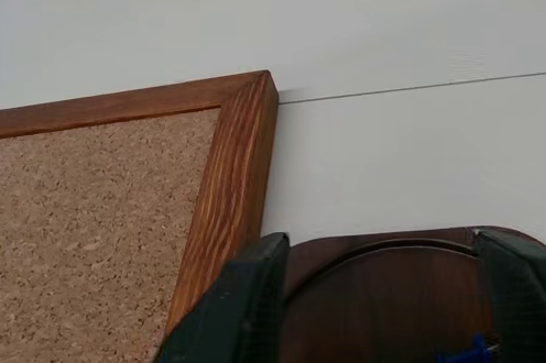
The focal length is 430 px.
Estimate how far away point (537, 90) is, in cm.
16.8
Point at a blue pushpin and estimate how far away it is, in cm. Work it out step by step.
Position in the image: (479, 355)
Edge pixels: (437, 357), (491, 353)
Size in pixels = sqrt((491 - 437)^2 + (357 - 353)^2) = 54 px
Physical size ≈ 1.4 cm
Distance from the camera = focal length * physical size / size in pixels = 430 * 1.4 / 54 = 11.1 cm
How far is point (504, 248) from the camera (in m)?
0.09
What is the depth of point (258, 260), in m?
0.08
